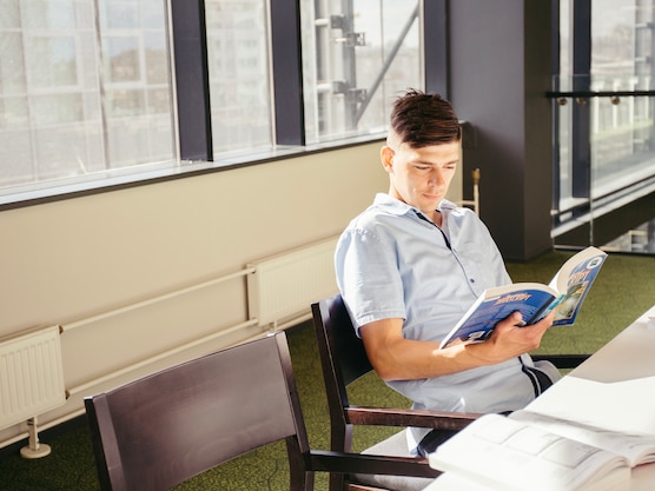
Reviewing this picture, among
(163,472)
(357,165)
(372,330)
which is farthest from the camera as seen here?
(357,165)

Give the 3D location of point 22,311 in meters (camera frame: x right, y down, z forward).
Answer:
(-1.05, 0.23, 3.36)

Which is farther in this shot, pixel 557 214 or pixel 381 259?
pixel 557 214

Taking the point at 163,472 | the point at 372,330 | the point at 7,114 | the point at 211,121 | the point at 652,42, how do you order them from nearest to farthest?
the point at 163,472
the point at 372,330
the point at 7,114
the point at 211,121
the point at 652,42

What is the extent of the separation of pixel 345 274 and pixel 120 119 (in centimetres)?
219

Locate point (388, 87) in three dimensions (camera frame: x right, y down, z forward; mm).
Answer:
(369, -961, 5924)

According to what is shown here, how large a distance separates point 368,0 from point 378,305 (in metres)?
3.94

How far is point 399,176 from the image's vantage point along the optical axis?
2.20 m

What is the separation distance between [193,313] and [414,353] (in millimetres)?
2265

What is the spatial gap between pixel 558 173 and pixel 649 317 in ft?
14.3

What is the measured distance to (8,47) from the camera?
3511 millimetres

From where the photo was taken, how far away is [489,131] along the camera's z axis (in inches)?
244

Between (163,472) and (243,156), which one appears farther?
(243,156)

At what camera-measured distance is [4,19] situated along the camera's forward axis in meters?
3.48

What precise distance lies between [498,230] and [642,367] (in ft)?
14.5

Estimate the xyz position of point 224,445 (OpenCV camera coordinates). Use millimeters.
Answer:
(-179, 348, 1689)

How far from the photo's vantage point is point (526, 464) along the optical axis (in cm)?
133

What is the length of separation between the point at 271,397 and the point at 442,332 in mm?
521

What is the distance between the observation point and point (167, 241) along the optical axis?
13.0 feet

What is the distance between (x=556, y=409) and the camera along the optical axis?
168 centimetres

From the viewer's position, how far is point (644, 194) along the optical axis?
6251 millimetres

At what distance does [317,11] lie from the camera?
5.25 m
